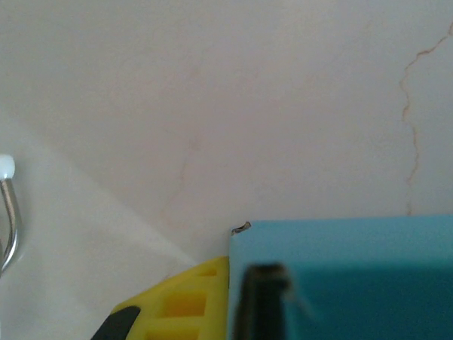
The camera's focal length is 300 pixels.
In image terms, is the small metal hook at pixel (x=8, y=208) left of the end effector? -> Yes
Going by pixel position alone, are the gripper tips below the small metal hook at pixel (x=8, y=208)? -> Yes
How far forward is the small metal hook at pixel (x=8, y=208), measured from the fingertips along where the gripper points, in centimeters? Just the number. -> 5.1
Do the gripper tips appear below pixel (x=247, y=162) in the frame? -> Yes
